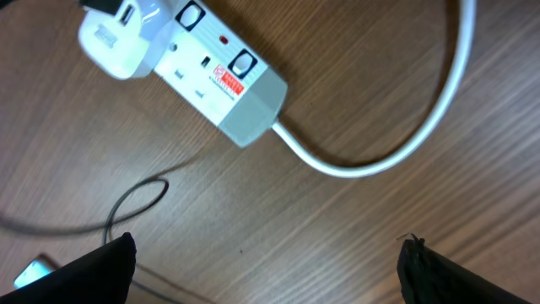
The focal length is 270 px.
Question: Does the phone appear on the right-hand side relative to the gripper? (yes/no)
Answer: no

Question: how far do I still have to push forward to be even with the phone
Give it in centimetres.
Answer: 17.6cm

